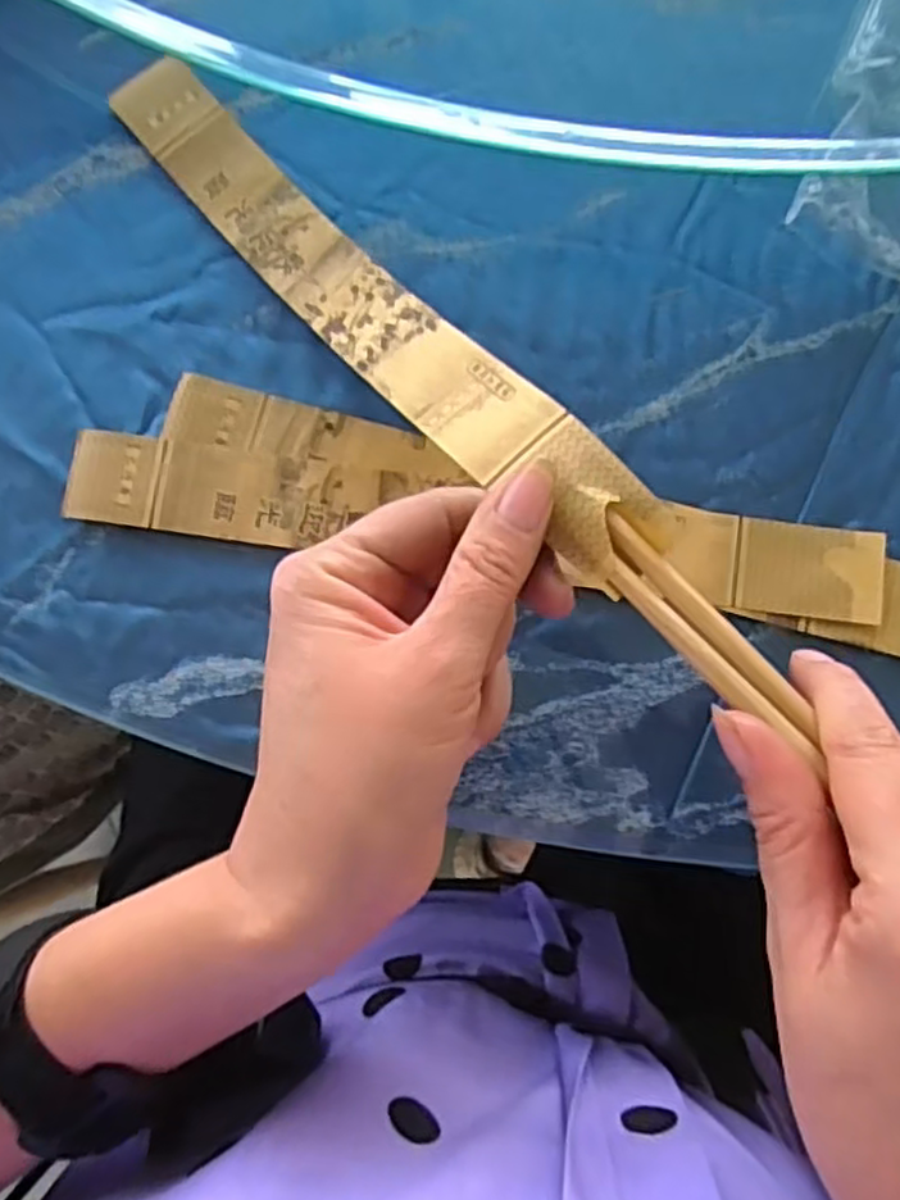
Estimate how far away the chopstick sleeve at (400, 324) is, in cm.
27.8
